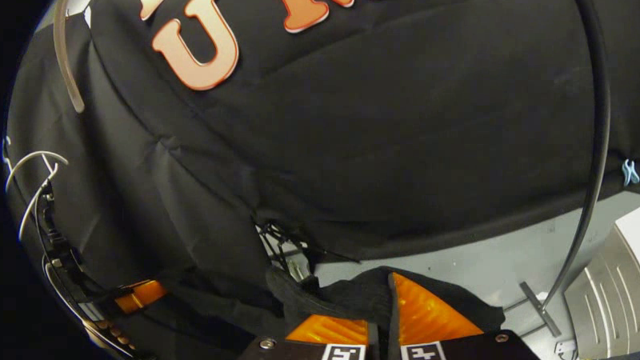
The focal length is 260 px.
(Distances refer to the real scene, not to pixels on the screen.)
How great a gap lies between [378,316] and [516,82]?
0.732 meters

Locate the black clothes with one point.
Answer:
(342, 294)

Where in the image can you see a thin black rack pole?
[601, 102]

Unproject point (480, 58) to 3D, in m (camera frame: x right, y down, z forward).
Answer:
(0.390, -0.346, 0.474)

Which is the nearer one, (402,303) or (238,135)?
(402,303)

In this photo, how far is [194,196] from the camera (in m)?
0.940

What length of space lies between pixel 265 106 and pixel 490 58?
0.654 metres

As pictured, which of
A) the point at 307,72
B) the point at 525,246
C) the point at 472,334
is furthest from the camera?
the point at 525,246

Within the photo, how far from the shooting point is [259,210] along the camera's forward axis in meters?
1.121

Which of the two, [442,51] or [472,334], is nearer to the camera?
[472,334]

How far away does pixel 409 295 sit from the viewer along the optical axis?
0.108 meters

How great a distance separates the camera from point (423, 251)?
1.081 meters

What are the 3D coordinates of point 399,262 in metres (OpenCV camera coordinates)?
(0.362, 0.462, 1.124)

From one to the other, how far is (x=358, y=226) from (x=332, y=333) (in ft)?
3.345

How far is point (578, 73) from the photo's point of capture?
0.384 m

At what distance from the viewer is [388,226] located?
3.398 ft

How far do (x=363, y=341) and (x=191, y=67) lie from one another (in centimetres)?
86.8

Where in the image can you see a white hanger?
(64, 54)

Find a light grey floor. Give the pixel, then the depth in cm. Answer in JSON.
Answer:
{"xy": [470, 262], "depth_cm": 91.8}

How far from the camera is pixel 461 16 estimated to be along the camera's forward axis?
1.333 feet

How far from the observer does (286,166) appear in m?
0.896
